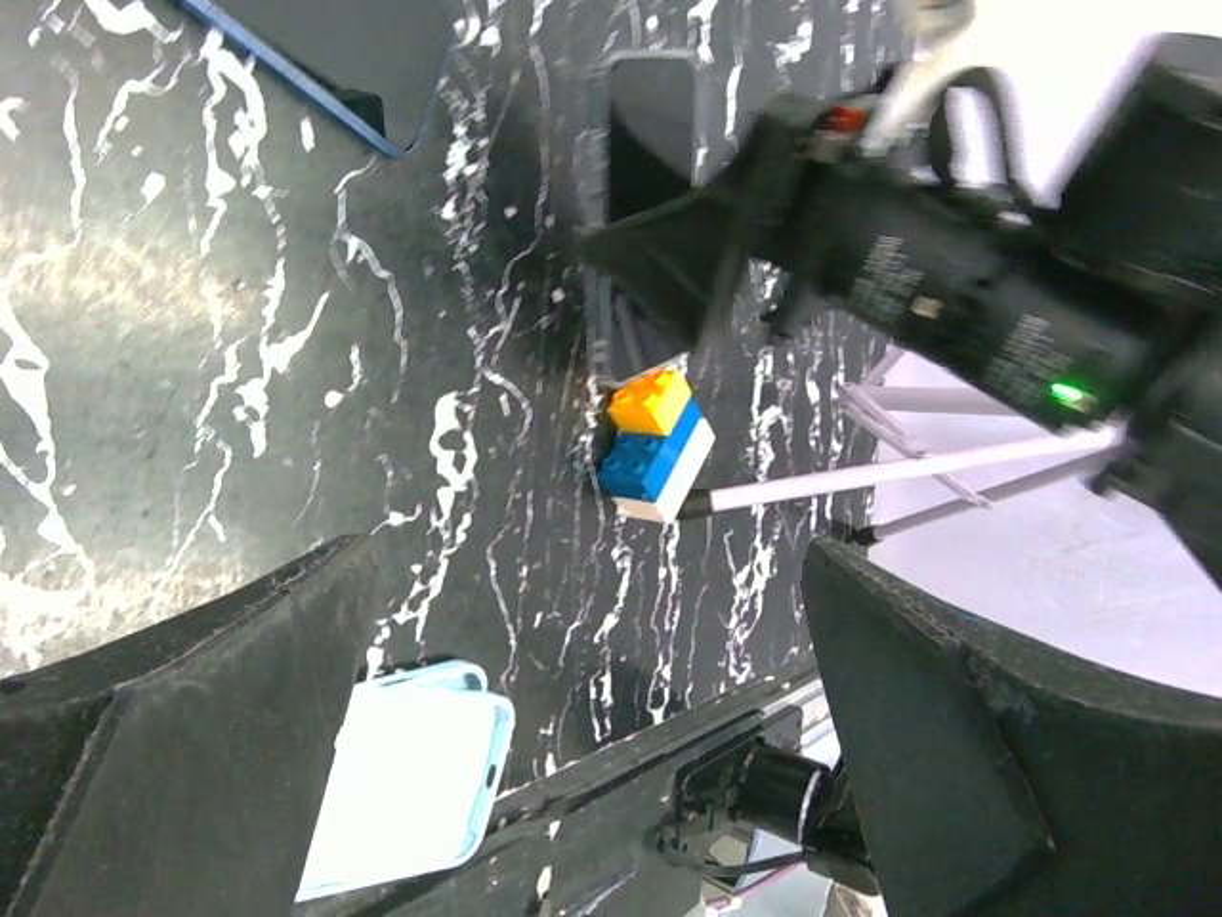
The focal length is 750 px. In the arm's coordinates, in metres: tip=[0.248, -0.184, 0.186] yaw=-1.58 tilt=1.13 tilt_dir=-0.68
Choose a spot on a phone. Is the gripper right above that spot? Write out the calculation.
Phone: at (367, 58)
Where the gripper would land: (194, 491)
Error right in the image ≈ 0.062 m
Error up in the image ≈ 0.158 m
Image right, in the arm's axes = (cos(yaw), sin(yaw)) = (cos(-1.58), sin(-1.58)) = (-0.009, -1.000)
Image up, in the arm's axes = (-sin(yaw), cos(yaw)) = (1.000, -0.009)
Move = error right * image right + error up * image up = 0.062 * (-0.009, -1.000) + 0.158 * (1.000, -0.009) = (0.157, -0.063) m
New position = tip + move = (0.248, -0.184) + (0.157, -0.063) = (0.405, -0.247) m
Distance to move = sqrt(0.157^2 + (-0.063)^2) = 0.169 m
Lined up (within 0.02 m)? 0.169 >= 0.02, so no
